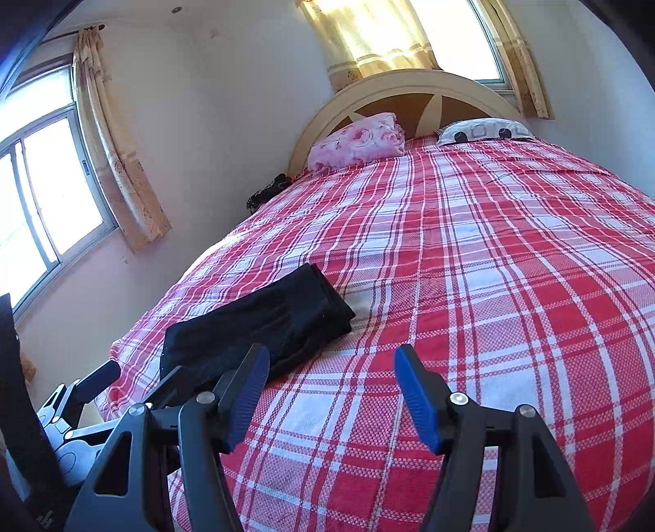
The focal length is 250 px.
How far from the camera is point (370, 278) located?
1.192ft

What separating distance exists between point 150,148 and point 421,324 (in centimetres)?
185.8

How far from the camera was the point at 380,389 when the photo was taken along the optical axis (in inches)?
8.41

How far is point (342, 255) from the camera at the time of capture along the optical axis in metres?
0.442

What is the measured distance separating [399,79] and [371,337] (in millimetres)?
1729

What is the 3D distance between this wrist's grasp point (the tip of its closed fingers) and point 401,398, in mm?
113

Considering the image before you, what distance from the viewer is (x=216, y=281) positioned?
55.8cm

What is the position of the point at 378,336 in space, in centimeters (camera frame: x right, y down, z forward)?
(5.3, 6.0, 26.9)

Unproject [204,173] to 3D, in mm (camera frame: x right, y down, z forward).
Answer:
(-969, -839, 1647)

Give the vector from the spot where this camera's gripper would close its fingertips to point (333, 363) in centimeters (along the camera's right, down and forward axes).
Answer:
(0.3, 5.1, 13.0)

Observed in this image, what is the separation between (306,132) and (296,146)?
13.9cm

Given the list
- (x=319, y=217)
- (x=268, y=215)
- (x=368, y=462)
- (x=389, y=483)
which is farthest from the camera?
(x=268, y=215)

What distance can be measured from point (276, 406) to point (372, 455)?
0.367 ft

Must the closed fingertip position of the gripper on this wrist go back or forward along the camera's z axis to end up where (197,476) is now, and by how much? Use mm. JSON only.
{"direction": "back", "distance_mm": 87}

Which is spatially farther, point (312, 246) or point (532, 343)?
point (312, 246)

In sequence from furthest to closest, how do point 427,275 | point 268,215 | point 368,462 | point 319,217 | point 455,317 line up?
point 268,215
point 319,217
point 427,275
point 455,317
point 368,462

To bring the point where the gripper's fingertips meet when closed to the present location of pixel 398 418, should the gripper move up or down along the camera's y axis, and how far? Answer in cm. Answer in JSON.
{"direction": "down", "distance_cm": 7.8}

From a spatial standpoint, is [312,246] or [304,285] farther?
[312,246]

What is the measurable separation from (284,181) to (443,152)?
1.243m

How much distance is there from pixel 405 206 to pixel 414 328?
1.258ft

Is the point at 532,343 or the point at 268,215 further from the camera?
the point at 268,215

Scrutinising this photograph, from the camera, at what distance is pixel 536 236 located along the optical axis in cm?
29.6

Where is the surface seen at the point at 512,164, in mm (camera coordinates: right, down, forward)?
(603, -388, 602)

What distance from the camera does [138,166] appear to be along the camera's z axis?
1.090 meters

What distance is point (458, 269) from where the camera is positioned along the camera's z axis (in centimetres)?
30.6

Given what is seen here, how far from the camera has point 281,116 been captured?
5.330 feet

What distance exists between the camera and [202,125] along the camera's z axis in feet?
5.166
